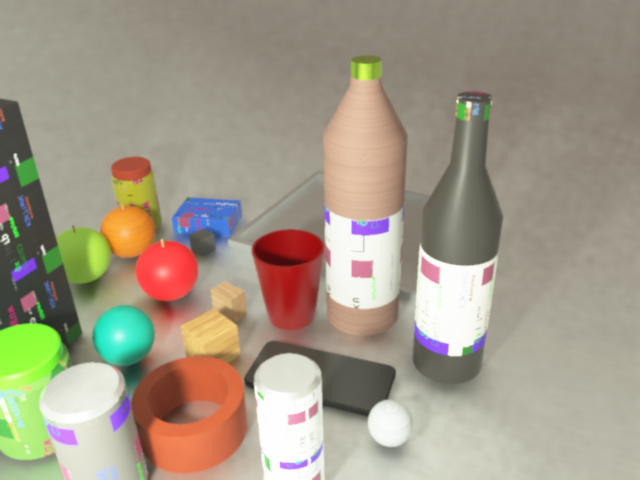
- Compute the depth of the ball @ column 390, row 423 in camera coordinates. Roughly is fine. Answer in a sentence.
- By my estimate, the ball @ column 390, row 423 is 58 centimeters from the camera.
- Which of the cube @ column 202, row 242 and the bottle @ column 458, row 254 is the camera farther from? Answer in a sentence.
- Out of the cube @ column 202, row 242 and the bottle @ column 458, row 254, the one further from the camera is the cube.
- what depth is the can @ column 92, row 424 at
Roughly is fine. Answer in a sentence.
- Measured from the camera, the can @ column 92, row 424 is 49 centimeters away.
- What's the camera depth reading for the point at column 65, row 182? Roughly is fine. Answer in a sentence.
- The point at column 65, row 182 has a depth from the camera of 112 centimeters.
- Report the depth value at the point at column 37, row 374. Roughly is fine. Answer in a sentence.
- The photo places the point at column 37, row 374 at a depth of 56 centimeters.
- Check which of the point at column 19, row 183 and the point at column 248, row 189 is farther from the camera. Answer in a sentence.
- In this photo, of the point at column 19, row 183 and the point at column 248, row 189, the more distant one is the point at column 248, row 189.
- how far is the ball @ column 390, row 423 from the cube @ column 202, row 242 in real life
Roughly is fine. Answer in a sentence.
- A straight line from the cube @ column 202, row 242 to the ball @ column 390, row 423 would be 42 centimeters long.
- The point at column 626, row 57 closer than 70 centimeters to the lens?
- no
